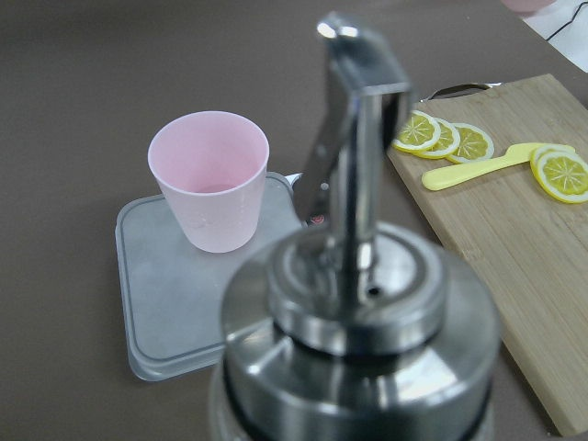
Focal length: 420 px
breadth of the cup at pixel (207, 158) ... 71 millimetres
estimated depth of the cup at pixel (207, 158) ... 316 millimetres
